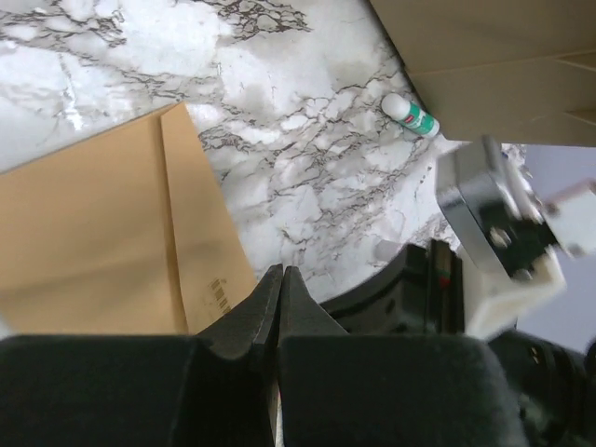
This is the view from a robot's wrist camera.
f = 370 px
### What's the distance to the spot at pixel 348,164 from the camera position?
28.8 cm

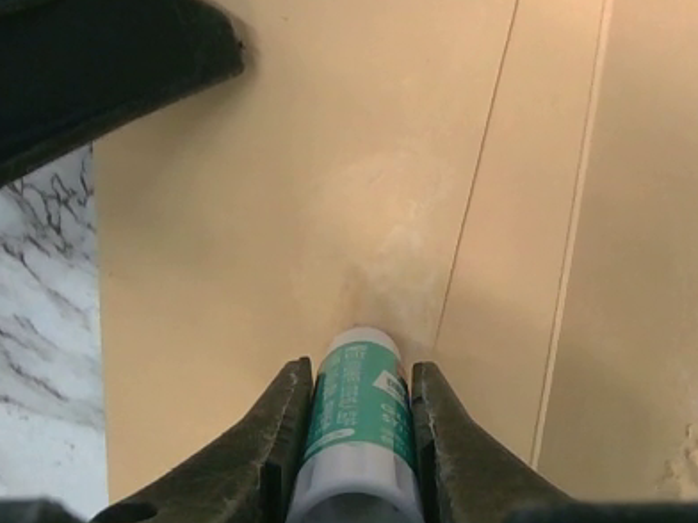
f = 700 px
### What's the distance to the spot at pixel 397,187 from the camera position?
15.5 cm

